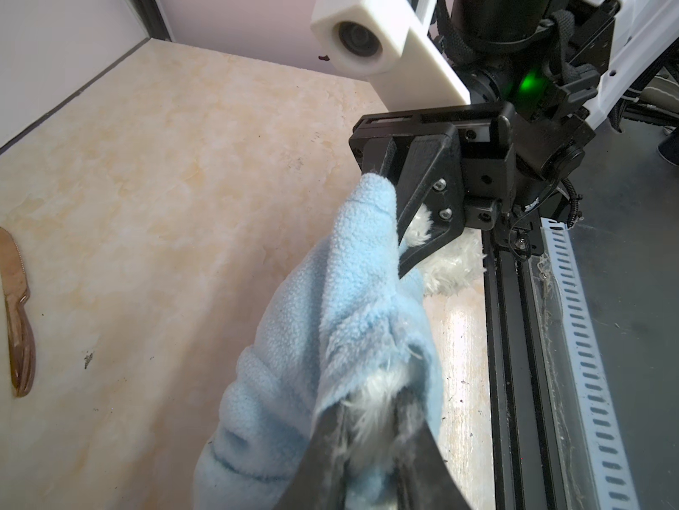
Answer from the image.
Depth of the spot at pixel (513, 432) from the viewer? Somewhere near 0.278 m.
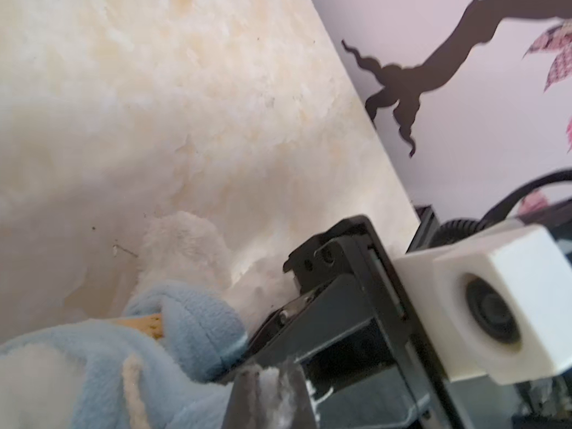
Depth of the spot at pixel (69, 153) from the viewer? Somewhere near 0.260 m.
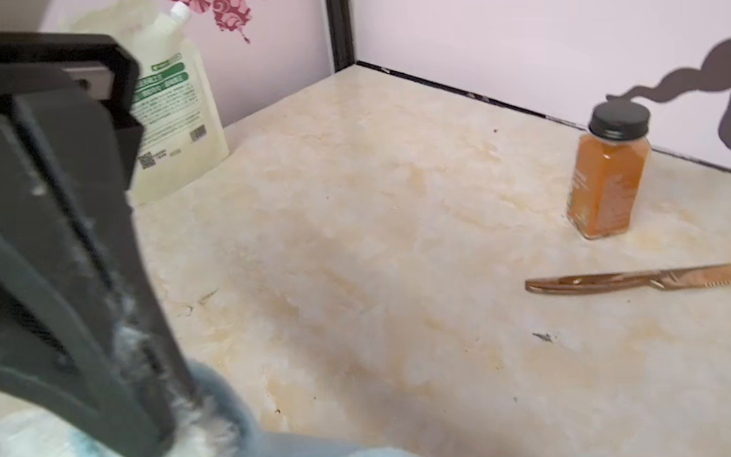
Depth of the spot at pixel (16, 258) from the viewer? Somewhere near 0.093 m.
